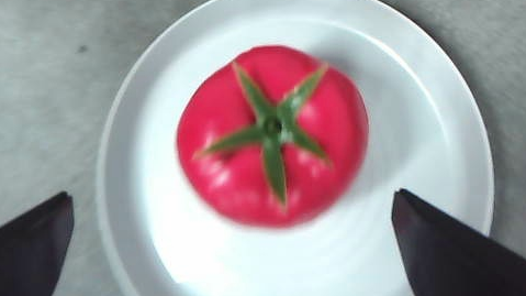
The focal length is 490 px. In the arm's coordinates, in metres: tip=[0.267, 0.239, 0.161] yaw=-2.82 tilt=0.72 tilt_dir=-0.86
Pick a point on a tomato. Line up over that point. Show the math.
Tomato: pixel (272, 134)
Spot straight below the gripper: (292, 216)
Offset right in the picture ≈ -0.005 m
Offset up in the picture ≈ 0.030 m
Picture right, in the arm's axes = (cos(yaw), sin(yaw)) = (cos(-2.82), sin(-2.82)) = (-0.949, -0.316)
Picture up, in the arm's axes = (-sin(yaw), cos(yaw)) = (0.316, -0.949)
Move = offset right × picture right + offset up × picture up = -0.005 × (-0.949, -0.316) + 0.030 × (0.316, -0.949) = (0.014, -0.027) m
New position = tip + move = (0.267, 0.239) + (0.014, -0.027) = (0.281, 0.212) m
Distance to move = √(0.014² + (-0.027)²) = 0.030 m
Lined up already (within 0.02 m)? 0.030 ≥ 0.02, so no
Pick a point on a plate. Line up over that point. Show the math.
Plate: pixel (421, 100)
Spot straight below the gripper: (292, 216)
Offset right in the picture ≈ 0.053 m
Offset up in the picture ≈ 0.054 m
Picture right, in the arm's axes = (cos(yaw), sin(yaw)) = (cos(-2.82), sin(-2.82)) = (-0.949, -0.316)
Picture up, in the arm's axes = (-sin(yaw), cos(yaw)) = (0.316, -0.949)
Move = offset right × picture right + offset up × picture up = 0.053 × (-0.949, -0.316) + 0.054 × (0.316, -0.949) = (-0.033, -0.068) m
New position = tip + move = (0.267, 0.239) + (-0.033, -0.068) = (0.234, 0.171) m
Distance to move = √((-0.033)² + (-0.068)²) = 0.076 m
Lined up already (within 0.02 m)? 0.076 ≥ 0.02, so no
